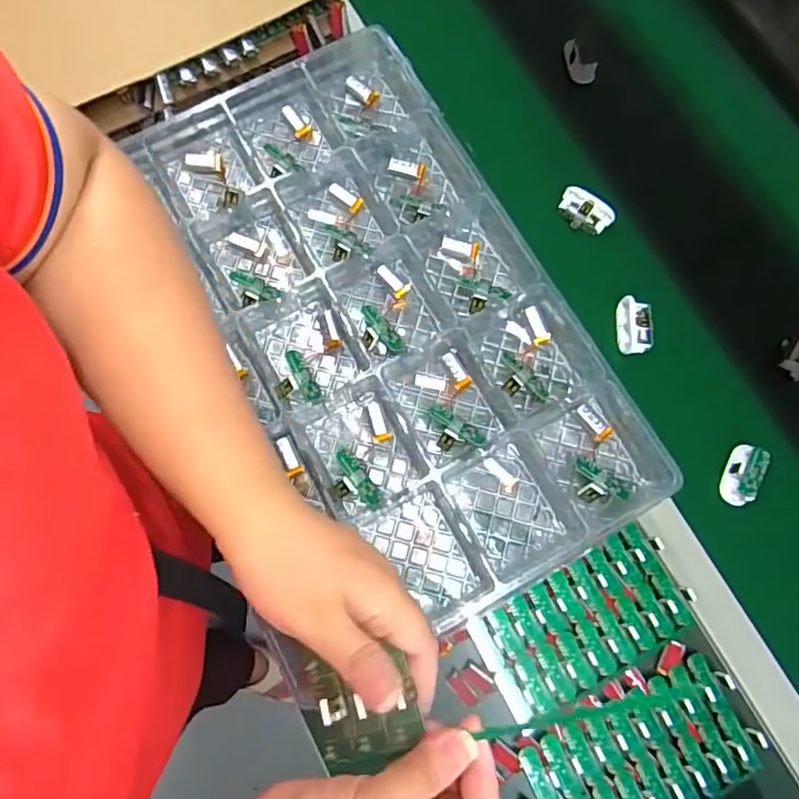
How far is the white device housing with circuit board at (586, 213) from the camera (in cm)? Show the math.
Endpoints: (562, 194), (612, 224)
True span ≈ 6.2 cm
Span in the image = √((612 - 562)² + (224 - 194)²) = 58 px
Focal length ≈ 570 px
Depth = focal length × true span / span in the image = 570 × 6.2 / 58 = 60.9 cm
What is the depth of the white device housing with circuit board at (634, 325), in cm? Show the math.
Endpoints: (631, 295), (635, 355)
True span ≈ 6.1 cm
Span in the image = √((635 - 631)² + (355 - 295)²) = 60 px
Depth = focal length × true span / span in the image = 570 × 6.1 / 60 = 58.0 cm
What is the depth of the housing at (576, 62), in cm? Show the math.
Endpoints: (563, 46), (594, 80)
True span ≈ 5.4 cm
Span in the image = √((594 - 563)² + (80 - 46)²) = 46 px
Depth = focal length × true span / span in the image = 570 × 5.4 / 46 = 66.9 cm
